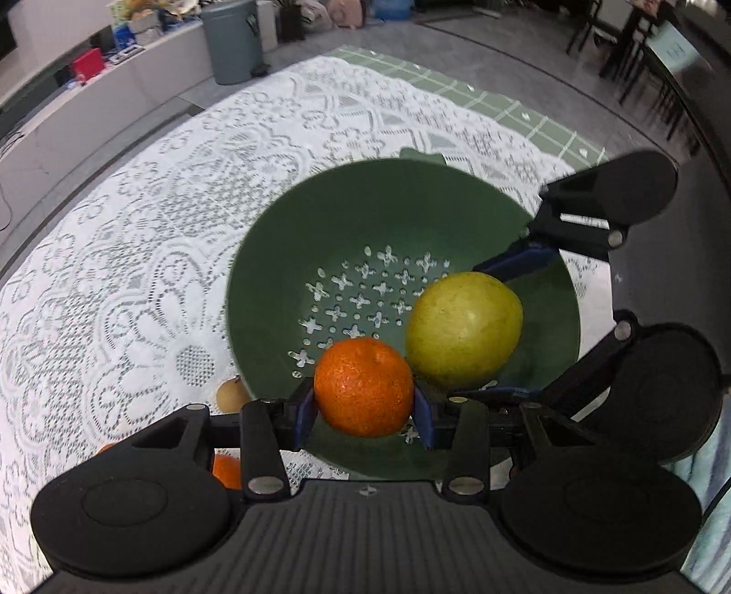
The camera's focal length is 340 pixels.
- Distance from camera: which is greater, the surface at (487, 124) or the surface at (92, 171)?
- The surface at (92, 171)
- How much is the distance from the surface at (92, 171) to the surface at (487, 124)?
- 57.0 in
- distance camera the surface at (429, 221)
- 9.7 in
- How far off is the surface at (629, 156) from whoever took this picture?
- 4.2 in
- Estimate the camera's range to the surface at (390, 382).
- 5.2 in
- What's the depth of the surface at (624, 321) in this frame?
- 3.8 in
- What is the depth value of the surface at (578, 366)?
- 4.2 in
